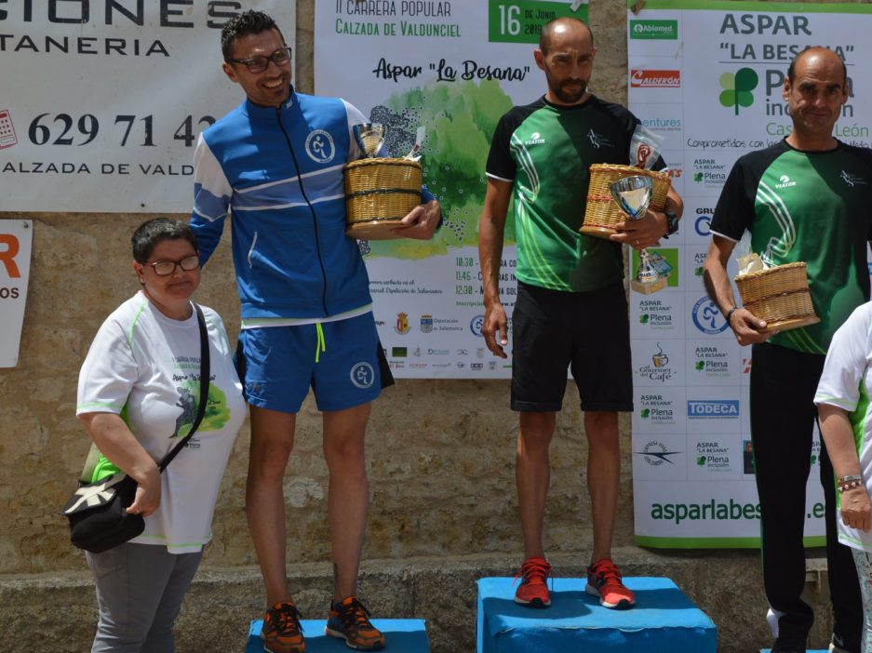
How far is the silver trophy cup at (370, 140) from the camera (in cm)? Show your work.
Endpoints: (368, 122), (368, 158)
Real size: about 12.0 cm
Size in the image = 158 - 122 = 36 px
Focal length: about 1170 px
Distance from the camera = focal length * real size / size in the image = 1170 * 12.0 / 36 = 390.0 cm
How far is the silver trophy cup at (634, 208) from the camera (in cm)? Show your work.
Endpoints: (631, 175), (647, 293)
Real size: about 39.5 cm
Size in the image = sqrt((647 - 631)^2 + (293 - 175)^2) = 119 px
Distance from the camera = focal length * real size / size in the image = 1170 * 39.5 / 119 = 388.4 cm
